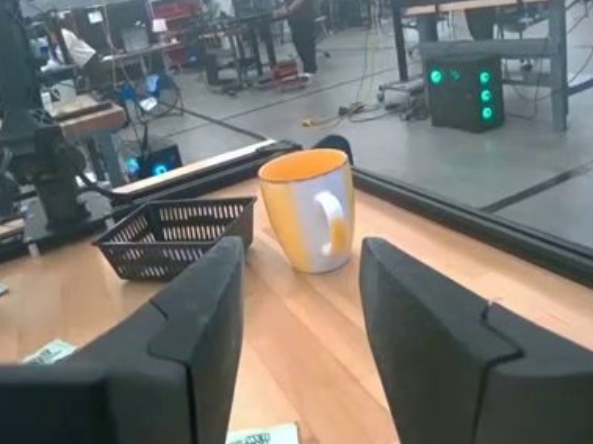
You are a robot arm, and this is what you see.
**If you use the cup as a reference, is the small black slotted plastic tray near (171, 230) on the left or the right in the photo?**
left

**Can you tell me if the cup is too wide for a gripper that opens to 20 centimetres? Yes or no?**
No

